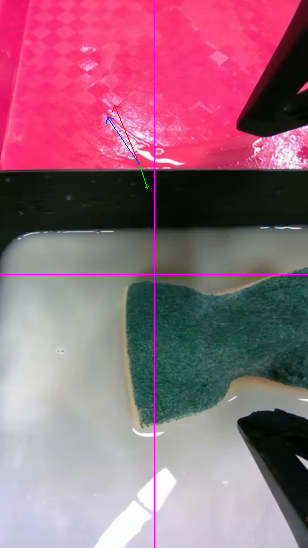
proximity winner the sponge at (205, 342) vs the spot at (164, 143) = the sponge at (205, 342)
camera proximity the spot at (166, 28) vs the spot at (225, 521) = the spot at (225, 521)
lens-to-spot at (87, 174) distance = 11.5cm
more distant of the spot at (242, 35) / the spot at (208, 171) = the spot at (242, 35)
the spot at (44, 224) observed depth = 14.2cm
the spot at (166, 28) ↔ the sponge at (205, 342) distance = 24.2cm
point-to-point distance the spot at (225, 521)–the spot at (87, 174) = 15.1cm
